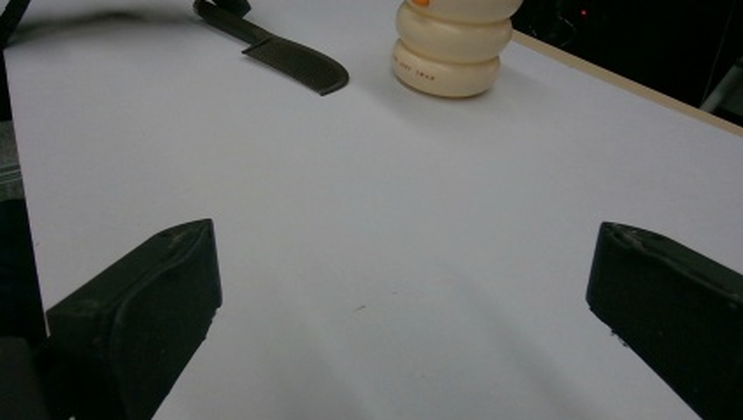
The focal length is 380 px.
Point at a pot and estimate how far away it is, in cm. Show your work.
Position in the image: (452, 48)
Edges: (393, 49), (502, 49)
Apparent span = 502 - 393 = 109 px
Real span ≈ 9.4 cm
Distance from the camera = focal length × real span / apparent span = 380 × 9.4 / 109 = 32.8 cm
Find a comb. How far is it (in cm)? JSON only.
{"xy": [290, 55], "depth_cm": 36.4}
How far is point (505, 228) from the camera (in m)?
0.227
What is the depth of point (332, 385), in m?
0.154
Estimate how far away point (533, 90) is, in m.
0.368
